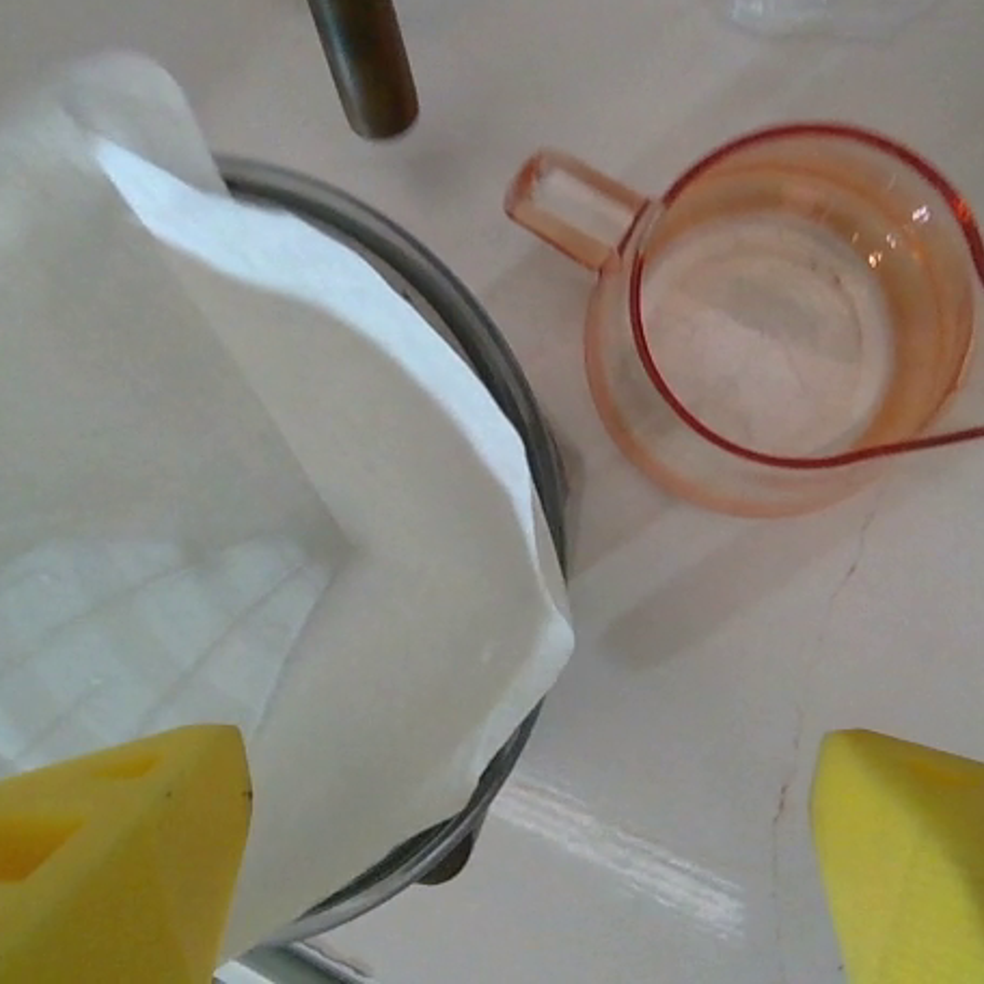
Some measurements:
Input: In the approach direction, what's the distance between the fingertips and the orange pitcher at (803, 316)? In centimetres, please.
Output: 18.8
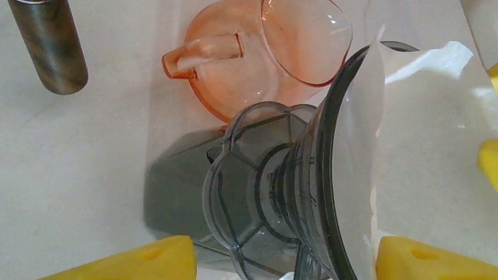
Input: In the approach direction, what's the distance between the fingertips and the filter at (427, 140)? In centimetres, please.
Output: 5.0
